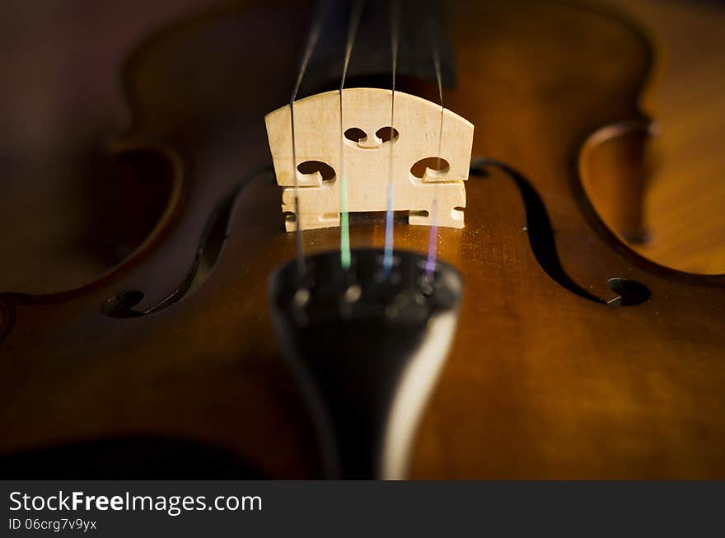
Operator: Where along the depth axis is the violin string at pixel [435, 203], counting from the camera (cm)? Just the number.
Robot: 25.6
Operator: Between the violin string at pixel [435, 203] and the violin bridge at pixel [371, 157], what's the distance (cm)? Just the number.
Robot: 1.8
Operator: Let me know the length of the violin bridge. I need it in cm. Just the number.
Robot: 4.6
